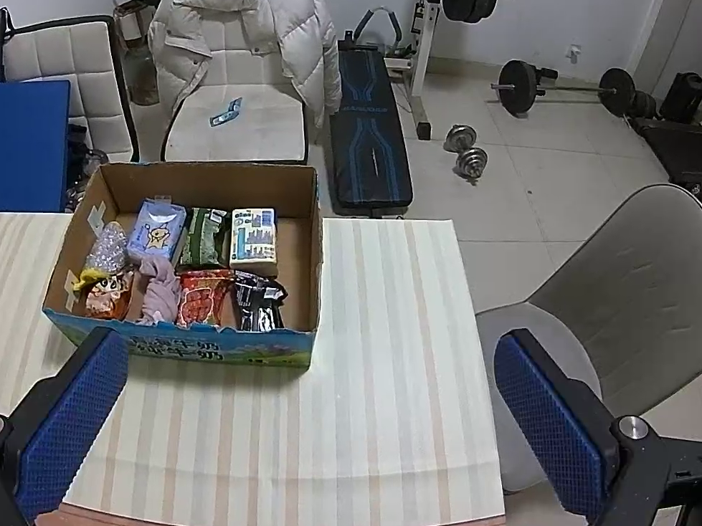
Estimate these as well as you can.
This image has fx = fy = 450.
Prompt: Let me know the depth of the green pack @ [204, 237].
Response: 57.6 cm.

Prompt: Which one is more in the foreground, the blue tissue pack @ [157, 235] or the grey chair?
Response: The blue tissue pack.

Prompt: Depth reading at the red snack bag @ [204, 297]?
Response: 53.1 cm.

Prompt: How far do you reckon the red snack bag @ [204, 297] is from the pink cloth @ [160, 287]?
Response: 5.7 cm.

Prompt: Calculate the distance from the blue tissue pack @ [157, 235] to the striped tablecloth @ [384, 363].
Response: 34.6 cm.

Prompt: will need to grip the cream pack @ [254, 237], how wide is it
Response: 6.0 cm.

